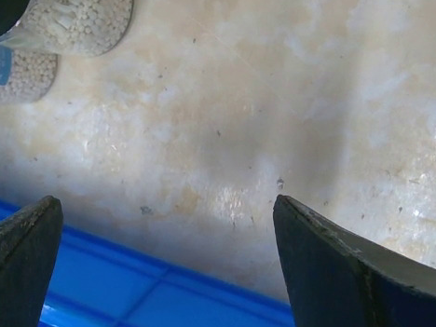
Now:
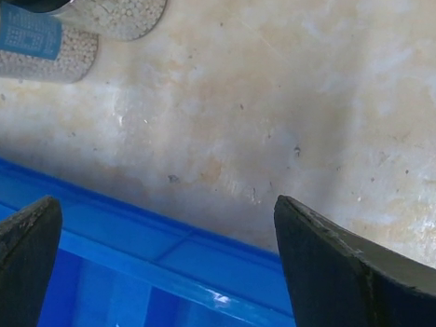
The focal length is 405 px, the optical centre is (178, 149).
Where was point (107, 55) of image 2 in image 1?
[68, 72]
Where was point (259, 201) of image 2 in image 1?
[239, 236]
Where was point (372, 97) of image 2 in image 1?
[363, 126]
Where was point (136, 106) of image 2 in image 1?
[102, 130]
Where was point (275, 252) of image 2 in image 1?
[257, 290]
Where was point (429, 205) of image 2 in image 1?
[424, 245]
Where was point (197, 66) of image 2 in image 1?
[168, 87]
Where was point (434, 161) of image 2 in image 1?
[430, 198]
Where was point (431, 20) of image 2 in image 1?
[430, 41]
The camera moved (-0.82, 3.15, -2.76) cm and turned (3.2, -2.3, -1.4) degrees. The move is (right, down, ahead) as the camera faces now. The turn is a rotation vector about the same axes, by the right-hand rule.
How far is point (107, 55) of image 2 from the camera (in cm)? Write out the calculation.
Match in image 1: (68, 72)
Lens distortion: small
Without the rotation = (68, 72) rotated by (-3.2, 2.3, 1.4) degrees = (88, 93)
Disparity in y = 93 − 55 = 38 px
Pixels from centre = 93 − 149 = -56 px
Depth = (focal length × move down − pixels from centre × move ahead) ÷ disparity = (405 × 3.15 − (-56) × (-2.76)) ÷ 38 = (1275.75 − 154.56) ÷ 38 = 1121.19 ÷ 38 = 29.5 cm
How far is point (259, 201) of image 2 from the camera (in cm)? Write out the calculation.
Match in image 1: (239, 236)
Lens distortion: small
Without the rotation = (239, 236) rotated by (-3.2, 2.3, 1.4) degrees = (254, 262)
Disparity in y = 262 − 201 = 61 px
Pixels from centre = 262 − 149 = 113 px
Depth = (focal length × move down − pixels from centre × move ahead) ÷ disparity = (405 × 3.15 − 113 × (-2.76)) ÷ 61 = (1275.75 − (-311.88)) ÷ 61 = 1587.63 ÷ 61 = 26.0 cm
